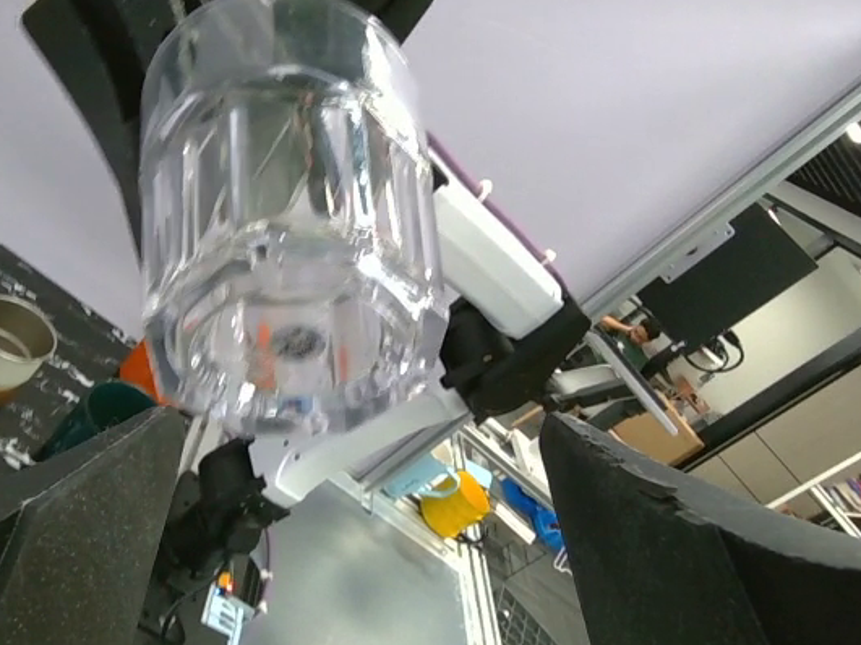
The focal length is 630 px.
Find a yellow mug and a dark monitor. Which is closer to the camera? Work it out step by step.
Yellow mug: at (448, 516), depth ≈ 105.4 cm
Dark monitor: at (761, 261), depth ≈ 89.7 cm
Depths: 89.7 < 105.4
Closer: dark monitor
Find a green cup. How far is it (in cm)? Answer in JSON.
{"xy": [112, 402], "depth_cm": 62.4}
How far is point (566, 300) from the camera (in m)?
0.49
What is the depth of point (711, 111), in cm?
72.1
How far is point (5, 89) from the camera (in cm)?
70.7
